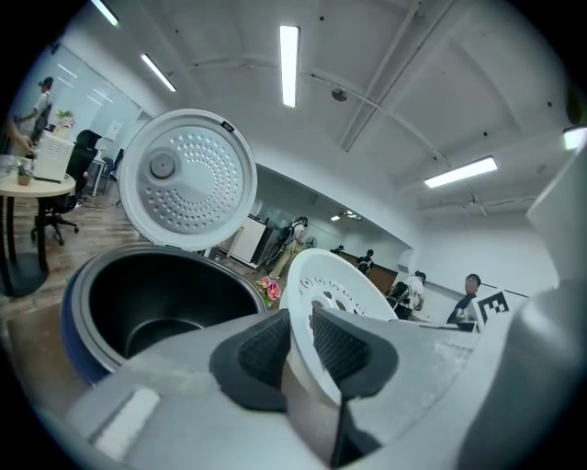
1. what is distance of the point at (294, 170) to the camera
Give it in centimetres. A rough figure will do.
The camera is 282 cm from the point at (294, 170).
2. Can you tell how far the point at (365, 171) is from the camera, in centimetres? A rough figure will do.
I'd say 283 cm.
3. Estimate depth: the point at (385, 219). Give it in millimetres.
The point at (385, 219) sits about 2865 mm away.
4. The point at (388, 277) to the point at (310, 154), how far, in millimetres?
The distance is about 3827 mm.
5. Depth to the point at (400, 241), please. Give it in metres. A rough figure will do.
I'd estimate 2.93 m.
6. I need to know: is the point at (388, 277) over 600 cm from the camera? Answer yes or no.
No.
